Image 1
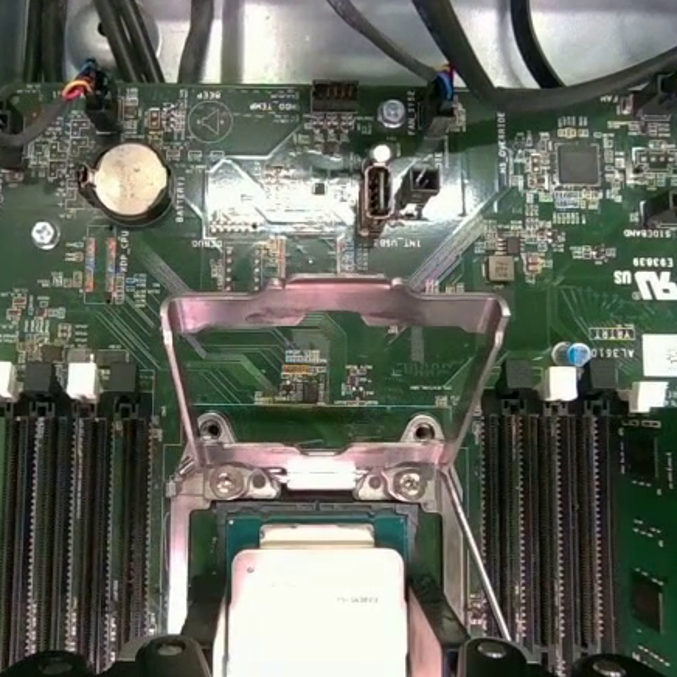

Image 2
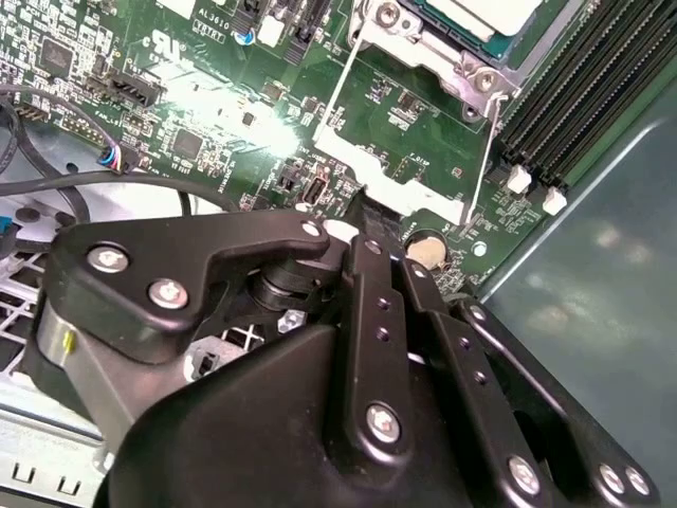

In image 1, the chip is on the right.
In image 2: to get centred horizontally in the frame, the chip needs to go right.
